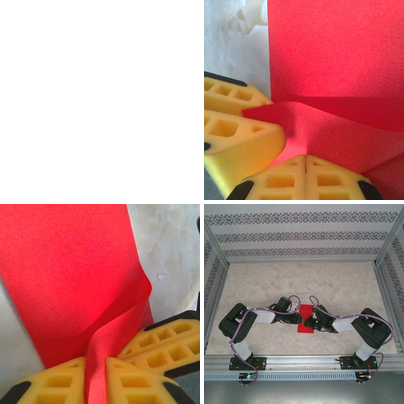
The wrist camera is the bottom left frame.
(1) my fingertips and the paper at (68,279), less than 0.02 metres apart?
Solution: Nope.
